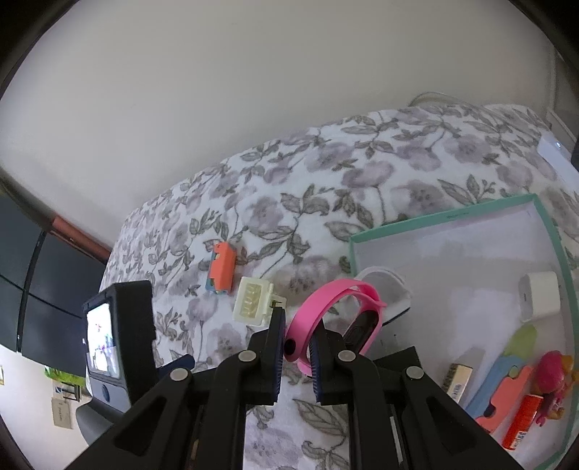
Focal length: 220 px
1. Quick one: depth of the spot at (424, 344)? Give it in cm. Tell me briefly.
Relative to the camera, the spot at (424, 344) sits at a depth of 15.9 cm.
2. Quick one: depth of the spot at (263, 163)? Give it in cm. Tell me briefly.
Relative to the camera, the spot at (263, 163) sits at a depth of 37.7 cm.
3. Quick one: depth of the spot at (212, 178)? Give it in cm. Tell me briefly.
Relative to the camera, the spot at (212, 178) sits at a depth of 43.9 cm.
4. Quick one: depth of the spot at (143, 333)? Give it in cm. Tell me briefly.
Relative to the camera, the spot at (143, 333) sits at a depth of 10.1 cm.
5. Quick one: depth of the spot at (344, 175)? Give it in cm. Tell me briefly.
Relative to the camera, the spot at (344, 175) sits at a depth of 28.0 cm.
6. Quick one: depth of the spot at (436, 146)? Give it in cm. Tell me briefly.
Relative to the camera, the spot at (436, 146) sits at a depth of 23.2 cm.
